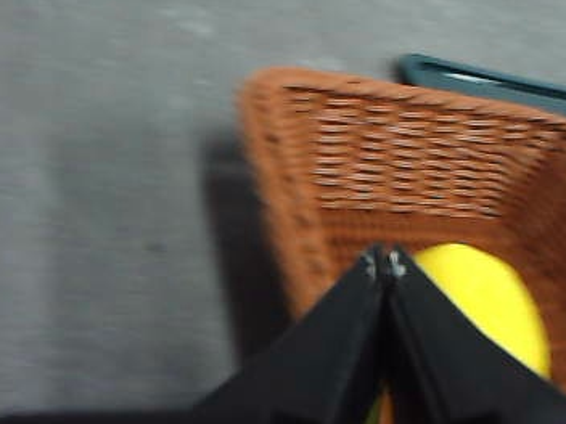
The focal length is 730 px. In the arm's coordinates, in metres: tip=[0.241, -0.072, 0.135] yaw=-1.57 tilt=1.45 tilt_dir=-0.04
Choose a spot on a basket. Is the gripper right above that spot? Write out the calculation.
Basket: at (406, 172)
Going straight down, the gripper lands: below the image
Gap right in the image: about 0.046 m
Gap up in the image: about 0.198 m
Image right, in the arm's axes = (cos(yaw), sin(yaw)) = (cos(-1.57), sin(-1.57)) = (0.001, -1.000)
Image up, in the arm's axes = (-sin(yaw), cos(yaw)) = (1.000, 0.001)
Move = gap right * image right + gap up * image up = 0.046 * (0.001, -1.000) + 0.198 * (1.000, 0.001) = (0.198, -0.046) m
New position = tip + move = (0.241, -0.072) + (0.198, -0.046) = (0.439, -0.118) m
Distance to move = sqrt(0.198^2 + (-0.046)^2) = 0.203 m
Lined up (within 0.02 m)? 0.203 >= 0.02, so no
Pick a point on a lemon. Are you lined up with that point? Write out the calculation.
Lemon: at (488, 307)
Going straight down, the gripper lands: below the image
Gap right in the image: about 0.059 m
Gap up in the image: about 0.076 m
Image right, in the arm's axes = (cos(yaw), sin(yaw)) = (cos(-1.57), sin(-1.57)) = (0.001, -1.000)
Image up, in the arm's axes = (-sin(yaw), cos(yaw)) = (1.000, 0.001)
Move = gap right * image right + gap up * image up = 0.059 * (0.001, -1.000) + 0.076 * (1.000, 0.001) = (0.076, -0.059) m
New position = tip + move = (0.241, -0.072) + (0.076, -0.059) = (0.317, -0.131) m
Distance to move = sqrt(0.076^2 + (-0.059)^2) = 0.096 m
Lined up (within 0.02 m)? 0.096 >= 0.02, so no
